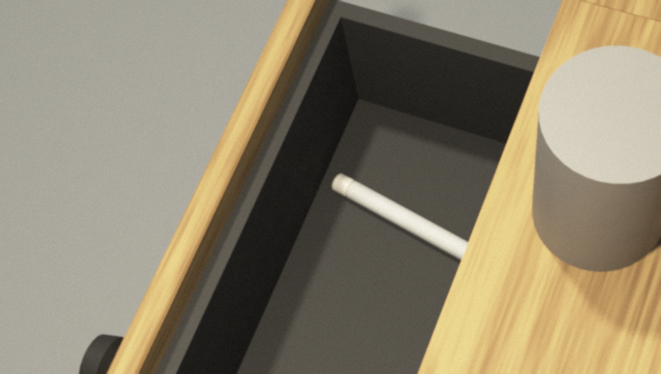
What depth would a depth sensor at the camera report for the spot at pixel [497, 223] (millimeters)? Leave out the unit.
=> 452
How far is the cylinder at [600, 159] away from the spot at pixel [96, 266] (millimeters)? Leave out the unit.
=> 567
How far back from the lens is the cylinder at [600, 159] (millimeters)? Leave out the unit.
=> 372
